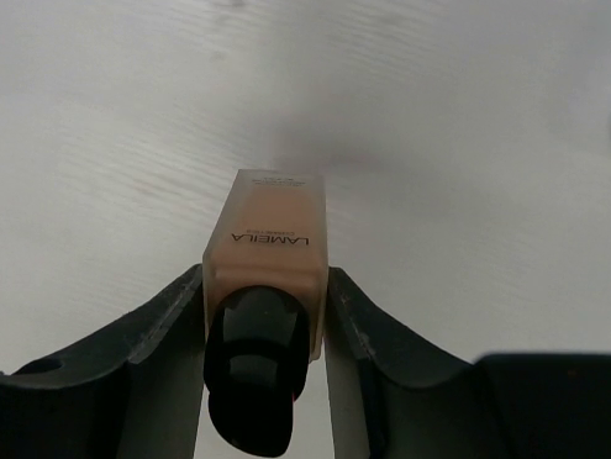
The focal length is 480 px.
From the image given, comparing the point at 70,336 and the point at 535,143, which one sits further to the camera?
the point at 70,336

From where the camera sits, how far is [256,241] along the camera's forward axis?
125 mm

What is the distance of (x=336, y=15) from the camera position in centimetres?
18.4

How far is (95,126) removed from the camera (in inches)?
7.86

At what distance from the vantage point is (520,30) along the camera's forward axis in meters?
0.187

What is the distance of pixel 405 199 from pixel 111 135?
130 mm

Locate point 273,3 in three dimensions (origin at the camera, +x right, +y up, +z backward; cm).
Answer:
(-1.2, 8.7, -18.2)

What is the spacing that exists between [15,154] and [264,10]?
4.90 inches

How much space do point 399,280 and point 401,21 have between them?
0.373ft

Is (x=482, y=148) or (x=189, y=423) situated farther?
(x=482, y=148)

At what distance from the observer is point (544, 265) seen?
8.97 inches

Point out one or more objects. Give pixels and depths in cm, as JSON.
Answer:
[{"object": "black-capped tan bottle", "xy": [268, 242], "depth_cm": 12.5}]

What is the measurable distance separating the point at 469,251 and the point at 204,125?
13.2cm

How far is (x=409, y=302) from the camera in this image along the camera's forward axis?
0.235 m

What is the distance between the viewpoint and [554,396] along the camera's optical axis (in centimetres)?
3.3

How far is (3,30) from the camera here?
0.184 m

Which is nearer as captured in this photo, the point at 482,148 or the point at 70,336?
the point at 482,148

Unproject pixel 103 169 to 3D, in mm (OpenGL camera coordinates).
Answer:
(-89, 26, -207)
